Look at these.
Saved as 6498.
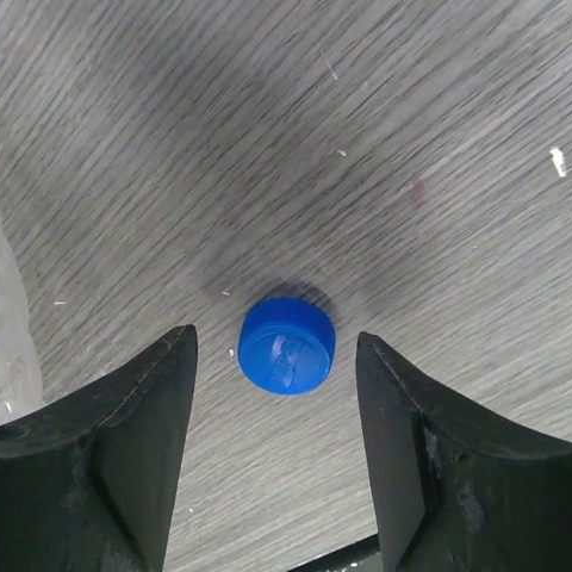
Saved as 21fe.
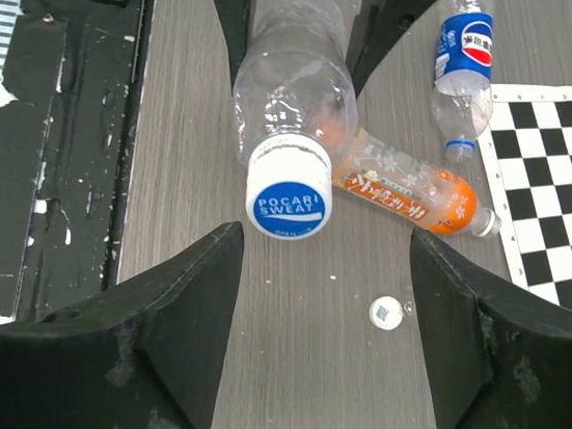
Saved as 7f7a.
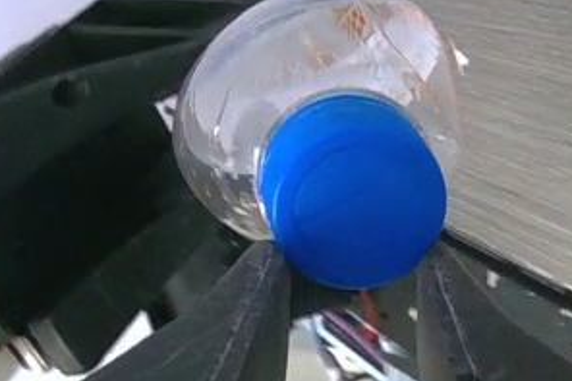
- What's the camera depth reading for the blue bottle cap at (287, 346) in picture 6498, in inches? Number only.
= 6.0
